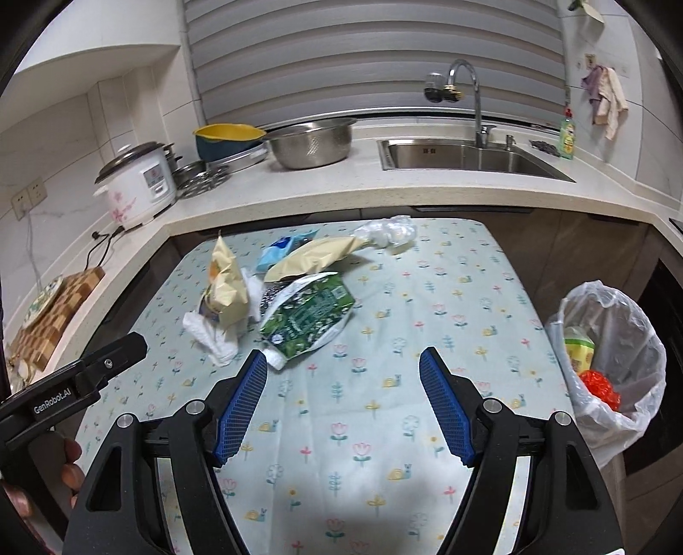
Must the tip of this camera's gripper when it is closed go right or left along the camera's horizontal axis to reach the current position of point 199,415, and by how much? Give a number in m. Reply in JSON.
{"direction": "left", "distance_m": 0.046}

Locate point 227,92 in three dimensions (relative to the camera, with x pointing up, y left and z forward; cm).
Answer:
(83.0, 49.1, 81.8)

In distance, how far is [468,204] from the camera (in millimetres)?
490

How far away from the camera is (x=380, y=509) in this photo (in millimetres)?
162

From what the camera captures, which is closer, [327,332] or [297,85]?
[327,332]

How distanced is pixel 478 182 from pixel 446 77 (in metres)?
0.38

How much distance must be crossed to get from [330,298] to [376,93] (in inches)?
36.86

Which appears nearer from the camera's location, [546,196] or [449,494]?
[449,494]

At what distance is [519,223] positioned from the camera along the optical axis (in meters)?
0.51

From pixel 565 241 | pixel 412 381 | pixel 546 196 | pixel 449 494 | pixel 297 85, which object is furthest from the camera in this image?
pixel 297 85

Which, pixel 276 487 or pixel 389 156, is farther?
pixel 389 156

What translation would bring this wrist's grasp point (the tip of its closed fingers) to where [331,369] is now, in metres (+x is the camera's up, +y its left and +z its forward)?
(-0.055, 0.014, 0.153)

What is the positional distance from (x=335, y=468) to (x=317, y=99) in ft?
3.69

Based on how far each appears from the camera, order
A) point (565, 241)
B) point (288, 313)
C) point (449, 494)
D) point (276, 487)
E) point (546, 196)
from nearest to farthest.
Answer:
point (449, 494) < point (276, 487) < point (288, 313) < point (546, 196) < point (565, 241)

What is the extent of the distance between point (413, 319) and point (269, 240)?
1.156 feet

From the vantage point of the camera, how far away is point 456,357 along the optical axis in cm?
26.6

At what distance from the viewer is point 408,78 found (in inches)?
30.23

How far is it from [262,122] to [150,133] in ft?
1.86

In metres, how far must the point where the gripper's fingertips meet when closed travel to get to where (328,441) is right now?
0.14

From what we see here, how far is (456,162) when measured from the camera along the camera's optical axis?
85.5 centimetres

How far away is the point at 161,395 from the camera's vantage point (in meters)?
0.27

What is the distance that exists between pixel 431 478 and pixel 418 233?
0.40 m

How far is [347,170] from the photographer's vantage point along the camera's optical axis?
0.61 meters

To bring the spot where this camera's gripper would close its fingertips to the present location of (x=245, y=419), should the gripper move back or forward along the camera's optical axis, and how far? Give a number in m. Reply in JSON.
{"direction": "back", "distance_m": 0.045}

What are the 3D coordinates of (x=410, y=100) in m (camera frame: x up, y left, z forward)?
(0.738, -0.264, 0.833)

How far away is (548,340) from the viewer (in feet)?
0.83

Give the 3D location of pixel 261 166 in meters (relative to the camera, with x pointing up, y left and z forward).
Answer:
(0.407, 0.274, 0.800)
